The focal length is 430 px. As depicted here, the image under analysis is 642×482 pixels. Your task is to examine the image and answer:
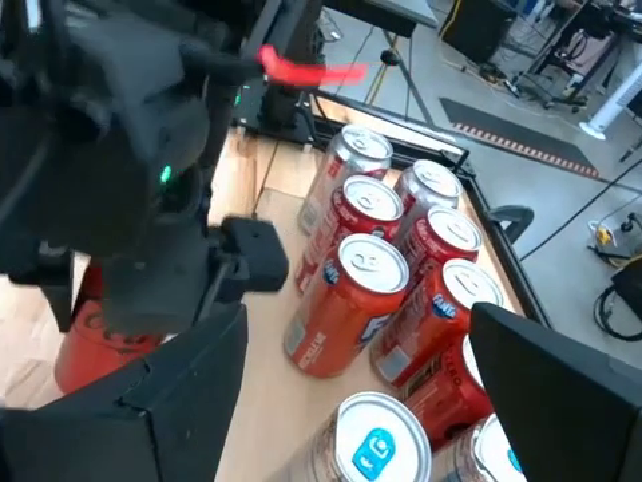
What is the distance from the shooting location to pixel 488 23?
4.076 metres

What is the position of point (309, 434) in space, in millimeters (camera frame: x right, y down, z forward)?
(-9, 151, 335)

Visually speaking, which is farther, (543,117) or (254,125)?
(543,117)

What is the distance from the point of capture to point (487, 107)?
362.7 cm

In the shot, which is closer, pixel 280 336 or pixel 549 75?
pixel 280 336

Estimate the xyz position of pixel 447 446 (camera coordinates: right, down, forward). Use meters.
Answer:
(0.078, 0.126, 0.262)

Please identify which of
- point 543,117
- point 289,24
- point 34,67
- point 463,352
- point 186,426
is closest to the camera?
point 186,426

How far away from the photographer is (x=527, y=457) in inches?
3.19

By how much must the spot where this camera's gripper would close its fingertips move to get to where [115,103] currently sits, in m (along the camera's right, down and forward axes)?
(-0.072, -0.060, 0.020)

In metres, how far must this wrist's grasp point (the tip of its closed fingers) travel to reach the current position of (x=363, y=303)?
0.188

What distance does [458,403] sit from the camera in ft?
0.920

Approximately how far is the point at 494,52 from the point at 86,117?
4.735 m

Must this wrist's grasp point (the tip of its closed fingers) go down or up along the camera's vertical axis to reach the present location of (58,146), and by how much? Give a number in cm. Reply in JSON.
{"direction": "up", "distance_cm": 4.9}

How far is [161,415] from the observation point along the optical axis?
0.202 ft

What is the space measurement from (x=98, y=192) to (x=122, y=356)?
0.133m

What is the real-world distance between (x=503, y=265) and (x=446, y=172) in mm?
286

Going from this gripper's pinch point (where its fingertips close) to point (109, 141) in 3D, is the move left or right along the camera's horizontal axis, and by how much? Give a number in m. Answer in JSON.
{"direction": "left", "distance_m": 0.076}

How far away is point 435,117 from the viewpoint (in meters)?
3.093

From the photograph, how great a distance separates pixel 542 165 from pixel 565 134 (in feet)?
2.999

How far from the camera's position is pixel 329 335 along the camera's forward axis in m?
0.324

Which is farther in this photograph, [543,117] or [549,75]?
[549,75]

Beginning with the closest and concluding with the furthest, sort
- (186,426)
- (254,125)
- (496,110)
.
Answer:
(186,426) → (254,125) → (496,110)

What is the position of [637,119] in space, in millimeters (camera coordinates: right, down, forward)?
(3139, -1199, 4232)

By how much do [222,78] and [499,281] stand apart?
0.564 metres

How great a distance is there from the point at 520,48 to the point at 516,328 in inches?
204.87

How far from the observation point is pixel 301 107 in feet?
2.321

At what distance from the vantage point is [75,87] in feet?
0.422
